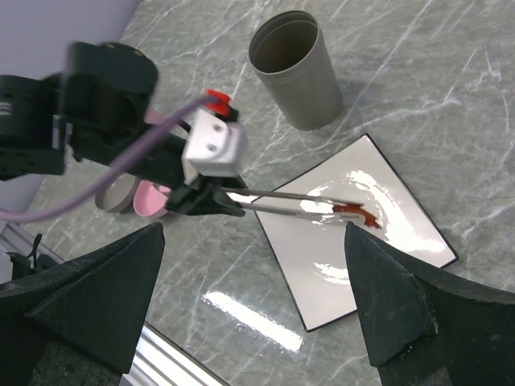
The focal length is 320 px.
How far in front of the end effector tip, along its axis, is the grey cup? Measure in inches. Roughly 15.9in.
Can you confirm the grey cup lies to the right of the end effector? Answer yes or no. Yes.
